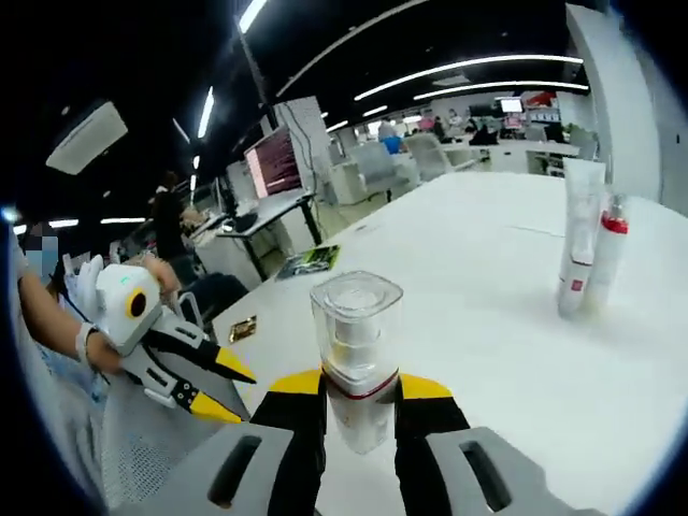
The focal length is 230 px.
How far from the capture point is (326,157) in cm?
367.9

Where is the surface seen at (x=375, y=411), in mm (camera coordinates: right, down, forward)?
(8, 66, 90)

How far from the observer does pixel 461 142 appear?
2591mm

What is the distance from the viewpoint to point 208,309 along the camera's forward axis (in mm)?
1123

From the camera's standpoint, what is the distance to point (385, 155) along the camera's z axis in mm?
2574

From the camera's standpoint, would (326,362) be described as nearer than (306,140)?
Yes

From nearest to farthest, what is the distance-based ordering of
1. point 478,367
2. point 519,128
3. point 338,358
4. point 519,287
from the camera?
point 338,358 → point 478,367 → point 519,287 → point 519,128

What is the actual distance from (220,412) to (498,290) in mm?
364

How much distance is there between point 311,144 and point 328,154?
0.845 meters

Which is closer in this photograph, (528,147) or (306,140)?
(528,147)

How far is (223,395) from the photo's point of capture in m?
0.253

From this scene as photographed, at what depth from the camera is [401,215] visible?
0.646 meters

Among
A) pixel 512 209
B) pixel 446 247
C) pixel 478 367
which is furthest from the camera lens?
pixel 512 209

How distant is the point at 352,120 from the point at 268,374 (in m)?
5.930

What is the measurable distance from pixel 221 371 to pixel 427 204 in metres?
0.671

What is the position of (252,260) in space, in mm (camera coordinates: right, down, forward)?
(-799, -65, 1592)

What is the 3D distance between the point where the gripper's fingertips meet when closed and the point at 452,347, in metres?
0.151

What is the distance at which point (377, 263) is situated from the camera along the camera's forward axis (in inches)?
17.67

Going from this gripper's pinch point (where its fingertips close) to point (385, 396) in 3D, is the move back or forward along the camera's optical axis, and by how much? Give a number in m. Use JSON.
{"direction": "back", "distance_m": 0.040}

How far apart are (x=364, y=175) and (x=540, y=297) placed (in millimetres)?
2612

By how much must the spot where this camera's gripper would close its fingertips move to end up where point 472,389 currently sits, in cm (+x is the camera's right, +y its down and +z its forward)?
(10.3, 6.5, 5.6)

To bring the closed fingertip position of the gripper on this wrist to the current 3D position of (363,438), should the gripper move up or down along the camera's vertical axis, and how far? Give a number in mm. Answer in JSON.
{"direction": "down", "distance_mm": 40}

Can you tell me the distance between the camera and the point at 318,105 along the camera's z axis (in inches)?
155.46

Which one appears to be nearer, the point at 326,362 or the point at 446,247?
the point at 326,362

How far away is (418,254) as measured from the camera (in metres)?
0.434

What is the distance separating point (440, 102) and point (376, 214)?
5474mm

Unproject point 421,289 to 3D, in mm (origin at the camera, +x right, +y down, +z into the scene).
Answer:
(100, 32, 344)
